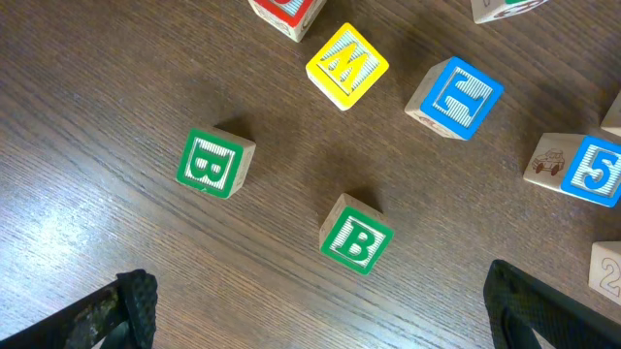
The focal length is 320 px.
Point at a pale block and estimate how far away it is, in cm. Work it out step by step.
Position in the image: (604, 274)
Edge pixels: (604, 242), (604, 295)
Span in pixels = 295 - 242 = 53 px
True span ~ 3.1 cm
Distance from the camera = focal length * true span / span in pixels = 320 * 3.1 / 53 = 18.7 cm
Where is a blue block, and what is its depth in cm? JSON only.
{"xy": [592, 182], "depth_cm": 15.6}
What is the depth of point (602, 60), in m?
0.176
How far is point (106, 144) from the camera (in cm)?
19.6
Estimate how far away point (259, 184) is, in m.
0.196
